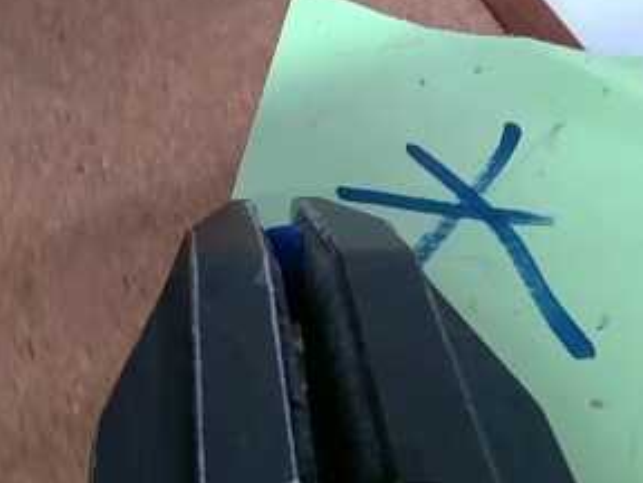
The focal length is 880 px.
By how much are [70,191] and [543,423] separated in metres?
0.151

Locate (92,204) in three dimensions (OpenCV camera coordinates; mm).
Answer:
(-53, -8, 198)

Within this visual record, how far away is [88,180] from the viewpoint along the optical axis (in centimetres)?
20.1

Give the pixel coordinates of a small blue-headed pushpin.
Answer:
[284, 251]

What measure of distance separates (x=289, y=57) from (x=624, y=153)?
0.050m

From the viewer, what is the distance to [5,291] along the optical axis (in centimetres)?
18.2

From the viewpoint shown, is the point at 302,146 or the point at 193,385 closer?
the point at 193,385

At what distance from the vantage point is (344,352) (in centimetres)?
7.4

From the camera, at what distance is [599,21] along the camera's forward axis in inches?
11.47

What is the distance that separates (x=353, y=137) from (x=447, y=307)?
0.055 m

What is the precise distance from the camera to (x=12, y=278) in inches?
7.22

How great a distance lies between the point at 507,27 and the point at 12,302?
166mm

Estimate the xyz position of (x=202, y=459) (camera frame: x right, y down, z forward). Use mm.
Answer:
(-8, 15, 62)

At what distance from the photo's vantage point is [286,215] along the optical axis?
0.118m

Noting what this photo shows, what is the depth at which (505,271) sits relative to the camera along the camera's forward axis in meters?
0.119

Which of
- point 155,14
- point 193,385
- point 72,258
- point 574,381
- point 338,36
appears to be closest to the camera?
point 193,385

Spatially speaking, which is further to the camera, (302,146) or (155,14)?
(155,14)

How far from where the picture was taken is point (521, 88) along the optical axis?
0.136m
